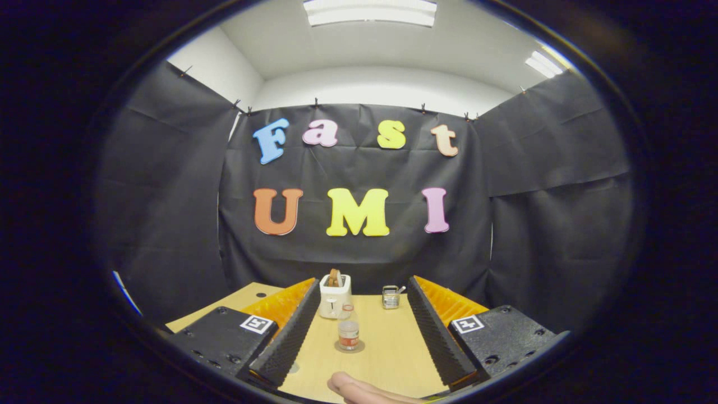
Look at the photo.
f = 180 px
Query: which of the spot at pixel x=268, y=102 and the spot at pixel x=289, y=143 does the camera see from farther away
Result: spot at pixel x=268, y=102
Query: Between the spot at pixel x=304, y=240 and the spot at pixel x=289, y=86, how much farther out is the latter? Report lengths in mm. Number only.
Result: 440
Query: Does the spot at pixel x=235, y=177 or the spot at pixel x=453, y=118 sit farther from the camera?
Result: spot at pixel x=453, y=118
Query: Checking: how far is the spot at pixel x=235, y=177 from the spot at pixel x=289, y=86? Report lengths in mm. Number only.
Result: 1331
